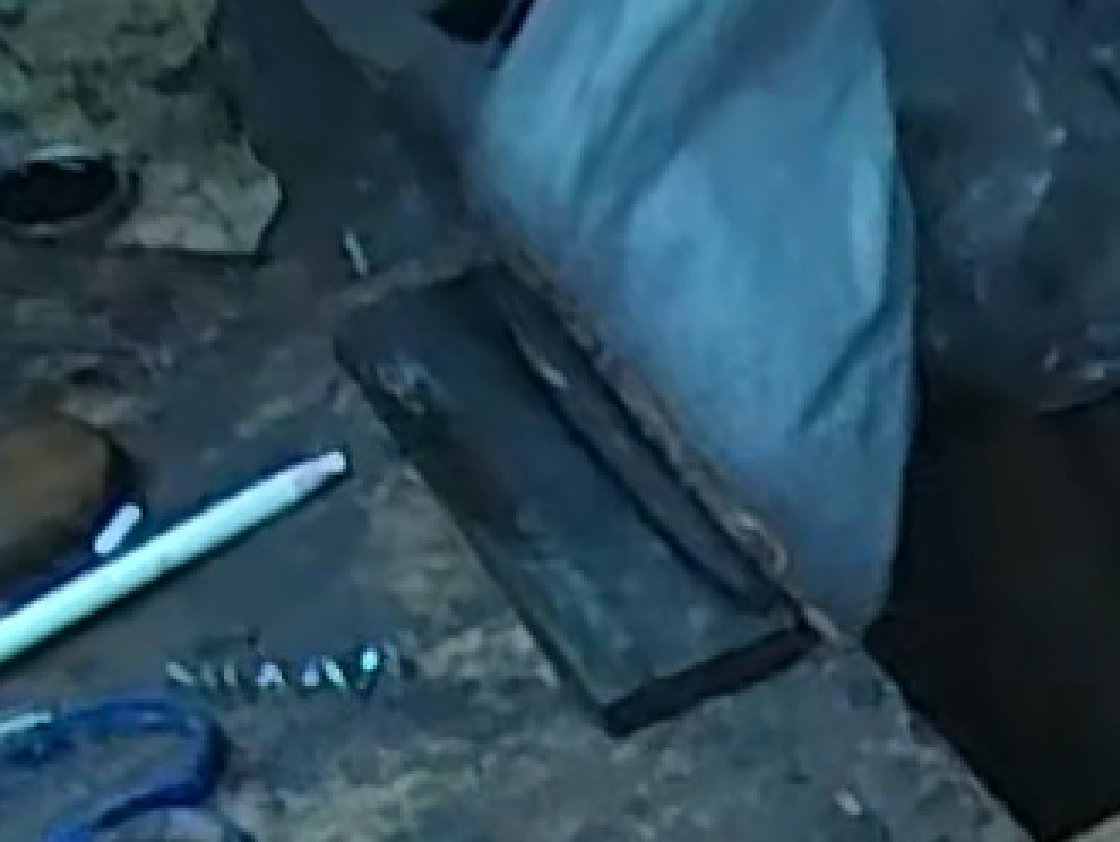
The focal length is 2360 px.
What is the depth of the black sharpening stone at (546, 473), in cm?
58.5
